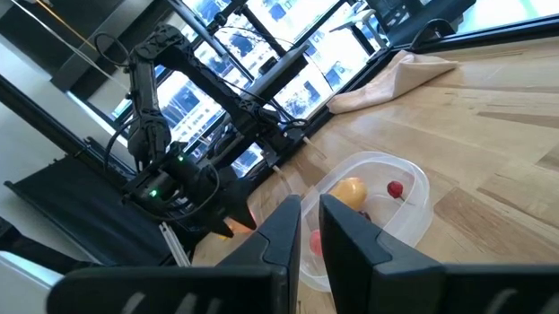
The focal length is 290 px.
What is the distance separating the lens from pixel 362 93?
690 mm

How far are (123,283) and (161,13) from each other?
3559mm

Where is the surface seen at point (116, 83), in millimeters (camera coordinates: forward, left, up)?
(3056, 1727, 774)

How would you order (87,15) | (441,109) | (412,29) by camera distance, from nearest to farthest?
(441,109)
(412,29)
(87,15)

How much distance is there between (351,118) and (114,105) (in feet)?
10.34

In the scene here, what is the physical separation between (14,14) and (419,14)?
141.54 inches

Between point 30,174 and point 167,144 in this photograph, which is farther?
point 30,174

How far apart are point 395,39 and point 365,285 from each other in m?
2.43

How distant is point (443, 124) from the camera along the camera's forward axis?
411 mm

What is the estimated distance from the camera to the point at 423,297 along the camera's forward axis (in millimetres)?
40

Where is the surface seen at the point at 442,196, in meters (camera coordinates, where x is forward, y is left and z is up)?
(0.315, -0.181, -0.044)

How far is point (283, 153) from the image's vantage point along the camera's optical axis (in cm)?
76.6

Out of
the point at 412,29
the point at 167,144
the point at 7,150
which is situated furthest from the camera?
the point at 7,150

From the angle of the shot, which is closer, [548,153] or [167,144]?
[548,153]

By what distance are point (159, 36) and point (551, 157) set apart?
643 mm

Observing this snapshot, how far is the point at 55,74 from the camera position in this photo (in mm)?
2887

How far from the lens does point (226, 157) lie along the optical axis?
1134 millimetres

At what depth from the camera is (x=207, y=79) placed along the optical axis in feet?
2.16

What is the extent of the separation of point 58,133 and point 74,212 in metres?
2.13

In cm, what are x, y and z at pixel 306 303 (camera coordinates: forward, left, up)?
(34.2, -3.2, -17.5)

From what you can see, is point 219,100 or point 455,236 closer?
point 455,236

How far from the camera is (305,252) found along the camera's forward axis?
0.42 meters

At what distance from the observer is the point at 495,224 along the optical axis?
0.822ft
